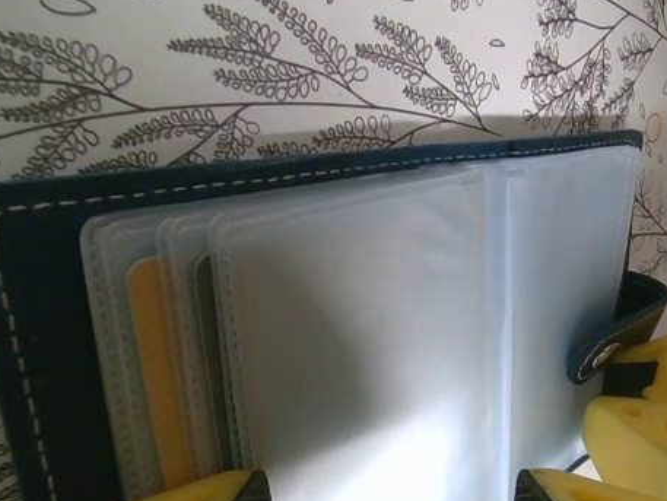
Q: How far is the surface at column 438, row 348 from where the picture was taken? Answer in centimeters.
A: 12.4
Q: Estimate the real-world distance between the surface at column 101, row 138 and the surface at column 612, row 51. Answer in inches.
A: 5.2
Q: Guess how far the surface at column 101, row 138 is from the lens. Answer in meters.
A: 0.083
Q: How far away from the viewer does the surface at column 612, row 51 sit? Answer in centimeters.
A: 15.1
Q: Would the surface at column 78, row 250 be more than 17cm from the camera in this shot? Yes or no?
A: No
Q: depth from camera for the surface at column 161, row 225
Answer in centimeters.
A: 8.6
